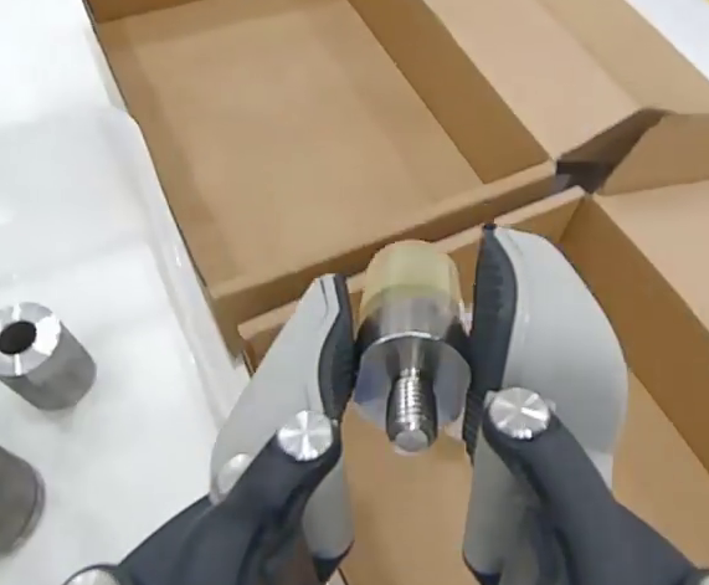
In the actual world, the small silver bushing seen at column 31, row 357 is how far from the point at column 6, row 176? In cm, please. Roughly 9 centimeters.
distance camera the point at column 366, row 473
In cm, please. Roughly 32 centimeters.
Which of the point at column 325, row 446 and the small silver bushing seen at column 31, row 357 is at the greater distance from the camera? The small silver bushing seen at column 31, row 357.
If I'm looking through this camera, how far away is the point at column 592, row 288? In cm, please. Roughly 35 centimeters.
